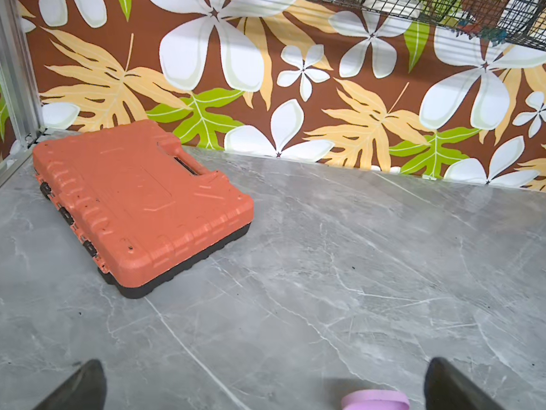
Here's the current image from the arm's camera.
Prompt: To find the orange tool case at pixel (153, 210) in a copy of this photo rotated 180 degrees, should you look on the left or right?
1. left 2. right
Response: 2

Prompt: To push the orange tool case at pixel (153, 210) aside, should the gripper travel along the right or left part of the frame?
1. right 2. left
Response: 2

